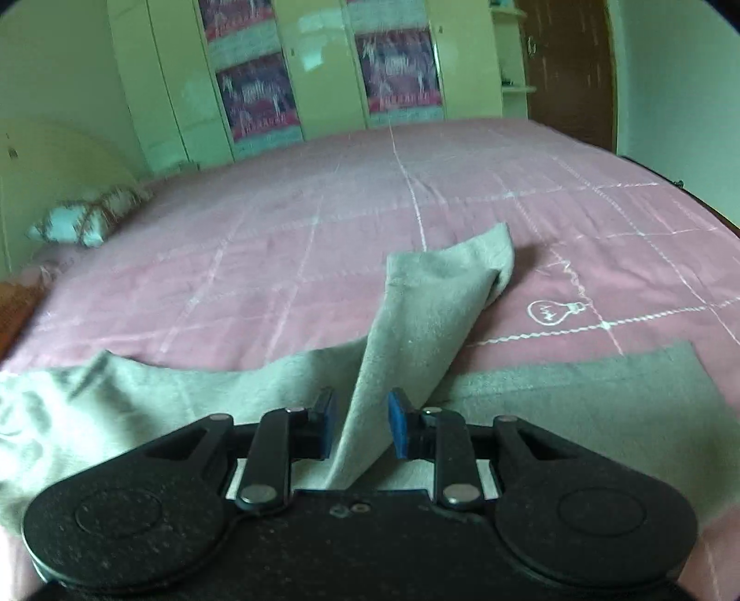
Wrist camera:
When the surface at (339, 113) and the surface at (209, 362) are compared by camera distance, the farther is the surface at (339, 113).
The depth of the surface at (316, 49) is 138 cm.
The depth of the surface at (544, 108) is 189 cm.
The segment joining the surface at (544, 108) and the surface at (316, 49) has a length of 161 cm.
Of the surface at (386, 168) and the surface at (484, 394), the more distant from the viewpoint is the surface at (386, 168).
